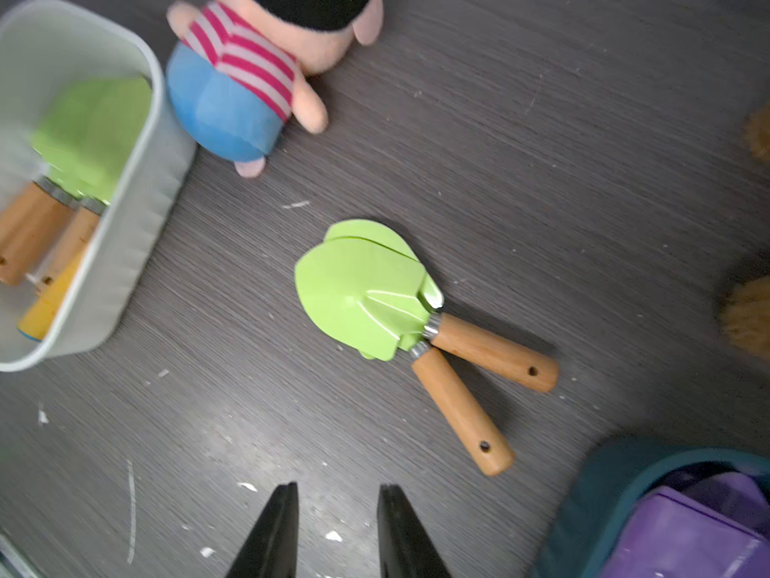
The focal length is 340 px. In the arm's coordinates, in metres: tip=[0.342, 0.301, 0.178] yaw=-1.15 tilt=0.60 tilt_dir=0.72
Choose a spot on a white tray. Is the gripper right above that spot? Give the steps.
White tray: at (53, 45)
Spot straight below the gripper: (389, 405)
Offset right in the picture ~ -0.262 m
Offset up in the picture ~ 0.263 m
Picture right, in the arm's axes = (cos(yaw), sin(yaw)) = (cos(-1.15), sin(-1.15)) = (0.408, -0.913)
Picture up, in the arm's axes = (-sin(yaw), cos(yaw)) = (0.913, 0.408)
Move = offset right * picture right + offset up * picture up = -0.262 * (0.408, -0.913) + 0.263 * (0.913, 0.408) = (0.133, 0.347) m
New position = tip + move = (0.342, 0.301) + (0.133, 0.347) = (0.475, 0.648) m
Length of the move = sqrt(0.133**2 + 0.347**2) = 0.372 m
Lined up (within 0.02 m)? 0.372 >= 0.02, so no
